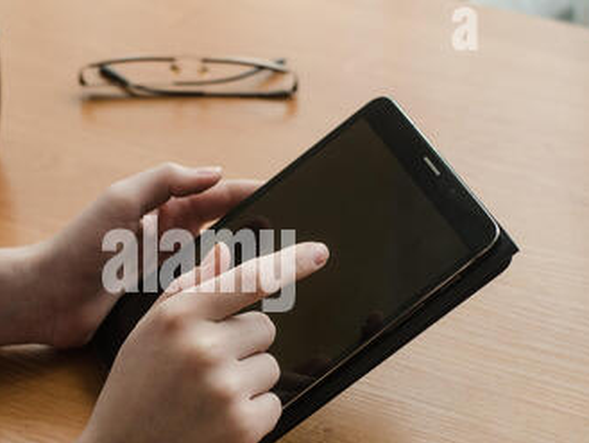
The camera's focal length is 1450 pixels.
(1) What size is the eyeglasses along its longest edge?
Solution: 0.135 m
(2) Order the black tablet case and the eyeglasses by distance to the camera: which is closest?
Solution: The black tablet case
